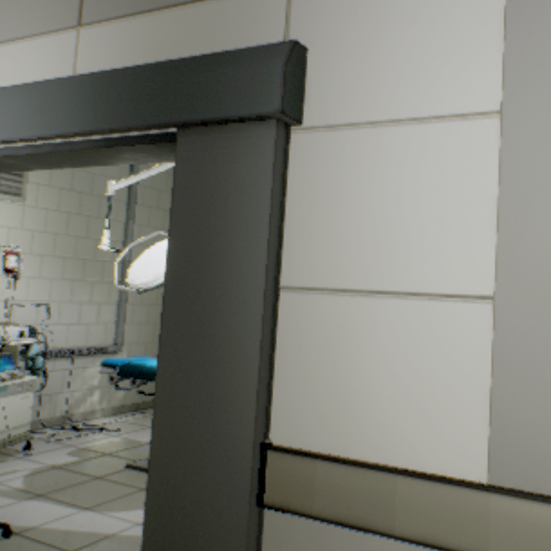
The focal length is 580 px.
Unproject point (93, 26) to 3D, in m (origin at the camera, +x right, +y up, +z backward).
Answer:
(-0.70, 0.99, -2.42)

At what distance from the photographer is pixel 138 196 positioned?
304 inches

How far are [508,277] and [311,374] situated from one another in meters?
0.66

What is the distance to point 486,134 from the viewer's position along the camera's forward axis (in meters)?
1.47

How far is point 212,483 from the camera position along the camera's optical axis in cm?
184

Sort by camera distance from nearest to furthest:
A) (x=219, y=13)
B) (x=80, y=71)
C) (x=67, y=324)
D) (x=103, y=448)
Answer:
(x=219, y=13)
(x=80, y=71)
(x=103, y=448)
(x=67, y=324)

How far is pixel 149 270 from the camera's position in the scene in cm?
512

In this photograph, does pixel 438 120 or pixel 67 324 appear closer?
pixel 438 120

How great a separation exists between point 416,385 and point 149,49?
1.57 metres

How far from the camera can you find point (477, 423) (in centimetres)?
144

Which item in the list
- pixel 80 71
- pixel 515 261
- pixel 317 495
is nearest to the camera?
pixel 515 261

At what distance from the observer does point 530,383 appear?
1346 mm

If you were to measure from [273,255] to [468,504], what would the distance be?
89 centimetres

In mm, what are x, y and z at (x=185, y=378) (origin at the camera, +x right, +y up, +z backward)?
(-264, -319, -1923)

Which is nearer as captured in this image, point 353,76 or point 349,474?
point 349,474

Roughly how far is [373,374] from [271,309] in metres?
0.38

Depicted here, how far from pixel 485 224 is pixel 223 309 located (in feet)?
2.76

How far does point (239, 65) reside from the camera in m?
1.83

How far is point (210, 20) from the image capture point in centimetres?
207

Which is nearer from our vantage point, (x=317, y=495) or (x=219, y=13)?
(x=317, y=495)

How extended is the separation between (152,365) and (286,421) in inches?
149

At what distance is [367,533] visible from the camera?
1.61 m

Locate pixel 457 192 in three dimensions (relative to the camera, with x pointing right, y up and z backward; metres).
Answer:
(0.50, 0.23, -1.51)
